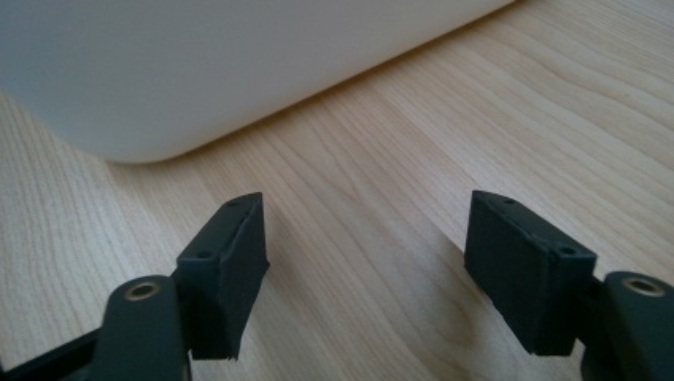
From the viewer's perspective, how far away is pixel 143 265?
108 mm

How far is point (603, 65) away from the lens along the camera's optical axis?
15.3 centimetres

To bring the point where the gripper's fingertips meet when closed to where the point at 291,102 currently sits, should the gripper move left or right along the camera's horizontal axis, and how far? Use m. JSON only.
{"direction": "left", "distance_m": 0.027}

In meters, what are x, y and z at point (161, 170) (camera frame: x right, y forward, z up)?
(-0.065, 0.127, 0.007)

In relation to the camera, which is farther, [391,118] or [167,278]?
[391,118]

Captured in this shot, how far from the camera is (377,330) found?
9.8 centimetres

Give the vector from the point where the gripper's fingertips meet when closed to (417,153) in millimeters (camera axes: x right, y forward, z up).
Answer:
(21, 17, 20)

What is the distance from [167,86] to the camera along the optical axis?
0.12 m

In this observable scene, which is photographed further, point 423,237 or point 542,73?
point 542,73

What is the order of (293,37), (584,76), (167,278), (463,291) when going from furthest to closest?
(584,76), (293,37), (463,291), (167,278)

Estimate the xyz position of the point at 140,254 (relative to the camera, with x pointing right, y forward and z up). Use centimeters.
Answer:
(-6.3, 11.0, -2.1)

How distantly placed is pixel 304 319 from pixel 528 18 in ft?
0.58

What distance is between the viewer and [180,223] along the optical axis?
0.380 ft

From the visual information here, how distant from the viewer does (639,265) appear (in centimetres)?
10.7

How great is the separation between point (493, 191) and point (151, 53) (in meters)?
0.12

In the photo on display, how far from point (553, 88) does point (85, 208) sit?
0.620ft

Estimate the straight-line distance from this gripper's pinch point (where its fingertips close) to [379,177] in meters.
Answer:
0.02

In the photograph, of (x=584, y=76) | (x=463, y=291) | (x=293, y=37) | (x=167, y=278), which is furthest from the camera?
(x=584, y=76)

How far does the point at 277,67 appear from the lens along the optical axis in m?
0.13

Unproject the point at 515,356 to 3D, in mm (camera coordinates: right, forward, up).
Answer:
(49, 94, -46)

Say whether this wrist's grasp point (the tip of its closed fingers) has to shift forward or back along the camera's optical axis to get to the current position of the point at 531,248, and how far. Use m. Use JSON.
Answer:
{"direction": "back", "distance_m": 0.045}

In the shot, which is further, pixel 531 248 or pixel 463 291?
pixel 463 291

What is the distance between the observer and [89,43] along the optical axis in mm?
86

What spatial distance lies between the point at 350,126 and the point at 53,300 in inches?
4.45

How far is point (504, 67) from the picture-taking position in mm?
153

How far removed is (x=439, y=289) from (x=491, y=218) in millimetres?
34

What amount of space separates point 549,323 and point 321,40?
0.12m
